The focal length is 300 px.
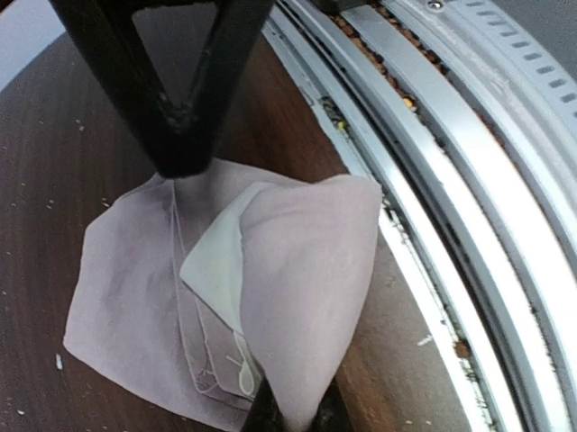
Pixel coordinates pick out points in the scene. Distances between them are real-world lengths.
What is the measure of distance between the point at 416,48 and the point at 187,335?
0.609 ft

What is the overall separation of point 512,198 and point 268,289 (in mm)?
110

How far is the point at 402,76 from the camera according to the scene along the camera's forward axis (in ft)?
0.448

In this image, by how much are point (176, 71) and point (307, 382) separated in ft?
0.604

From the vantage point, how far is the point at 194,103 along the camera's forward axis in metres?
0.070

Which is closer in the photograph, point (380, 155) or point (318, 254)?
point (318, 254)

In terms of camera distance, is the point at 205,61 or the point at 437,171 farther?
the point at 437,171

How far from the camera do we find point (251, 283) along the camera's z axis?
89 mm

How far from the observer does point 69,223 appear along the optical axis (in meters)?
0.145

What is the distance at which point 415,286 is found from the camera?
0.352ft

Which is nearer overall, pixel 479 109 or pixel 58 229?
pixel 479 109

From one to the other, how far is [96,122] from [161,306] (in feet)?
0.460

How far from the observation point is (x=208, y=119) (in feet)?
0.242

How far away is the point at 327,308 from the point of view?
0.076 metres

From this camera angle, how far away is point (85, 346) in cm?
11.6

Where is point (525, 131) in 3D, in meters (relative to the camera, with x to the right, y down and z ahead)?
(0.111, -0.045, 0.115)

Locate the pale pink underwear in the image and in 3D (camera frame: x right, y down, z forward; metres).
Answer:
[225,297], at (-0.025, 0.026, 0.103)

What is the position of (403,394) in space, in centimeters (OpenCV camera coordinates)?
(4.0, 6.3, 9.6)
